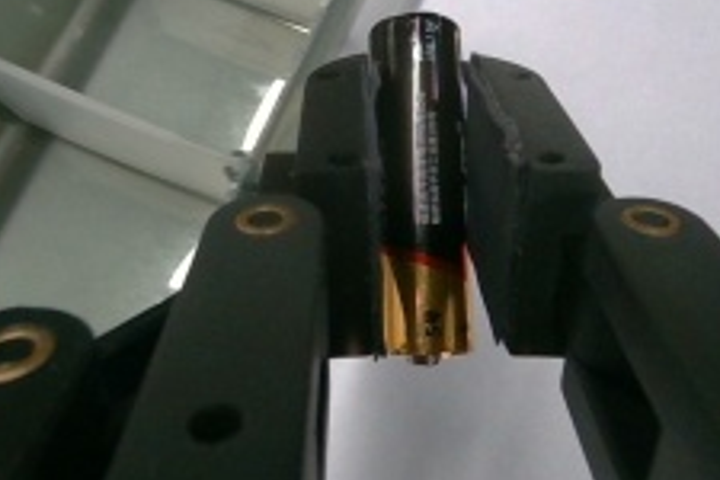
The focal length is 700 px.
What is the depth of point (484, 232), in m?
0.09
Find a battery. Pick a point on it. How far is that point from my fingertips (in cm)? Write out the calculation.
Where the fingertips would meet: pixel (408, 149), depth ≈ 10.8 cm
Battery: pixel (414, 40), depth ≈ 9.4 cm
Ahead = object depth - fingertip depth = 9.4 - 10.8 = -1.4 cm
Right of the fingertips ≈ 0.0 cm
Down from the fingertips ≈ -1.4 cm
Distance = √(ahead² + right² + down²) = √((-1.4)² + 0.0² + (-1.4)²) = 2.0 cm
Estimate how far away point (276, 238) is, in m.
0.07
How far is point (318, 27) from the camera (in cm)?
12.4
